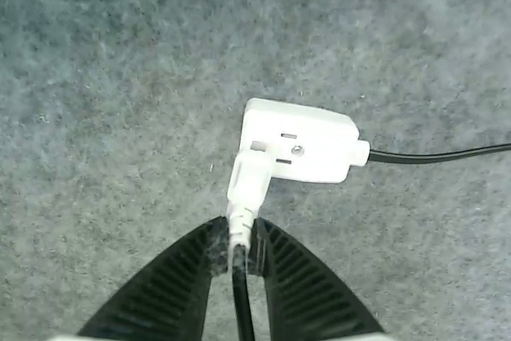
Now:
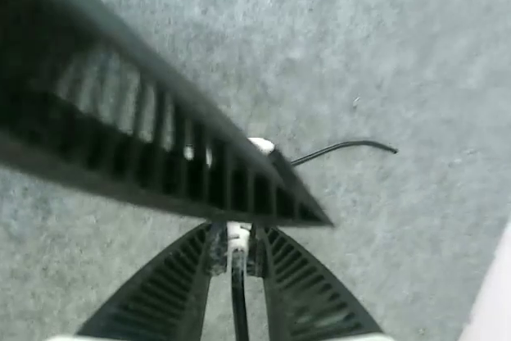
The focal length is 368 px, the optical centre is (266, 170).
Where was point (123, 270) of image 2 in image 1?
[167, 240]
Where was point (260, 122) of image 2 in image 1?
[398, 81]
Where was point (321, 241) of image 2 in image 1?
[444, 274]
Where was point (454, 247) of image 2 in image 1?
out of view
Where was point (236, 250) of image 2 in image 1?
moved
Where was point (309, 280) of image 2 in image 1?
on the gripper
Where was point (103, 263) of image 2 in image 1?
[145, 226]
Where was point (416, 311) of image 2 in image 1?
out of view
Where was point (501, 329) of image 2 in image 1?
out of view
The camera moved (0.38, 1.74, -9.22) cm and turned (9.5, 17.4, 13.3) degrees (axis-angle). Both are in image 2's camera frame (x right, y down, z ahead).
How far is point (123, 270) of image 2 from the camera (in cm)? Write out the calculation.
In image 1: (167, 240)
Lens distortion: small
With the camera's turn undone = (167, 240) rotated by (-9.5, -17.4, -13.3) degrees = (55, 361)
Parallax in y = 361 - 270 = 91 px
Pixels from centre = 361 - 170 = 191 px
Depth = (focal length * move down - pixels from centre * move ahead) / parallax = (368 * 1.74 - 191 * (-9.22)) / 91 = (640.32 - (-1761.02)) / 91 = 2401.34 / 91 = 26.4 cm
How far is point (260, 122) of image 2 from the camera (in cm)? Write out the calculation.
In image 1: (398, 81)
Lens distortion: small
With the camera's turn undone = (398, 81) rotated by (-9.5, -17.4, -13.3) degrees = (265, 133)
Parallax in y = 133 - 122 = 11 px
Pixels from centre = 133 - 170 = -37 px
Depth = (focal length * move down - pixels from centre * move ahead) / parallax = (368 * 1.74 - (-37) * (-9.22)) / 11 = (640.32 - 341.14) / 11 = 299.18 / 11 = 27.2 cm
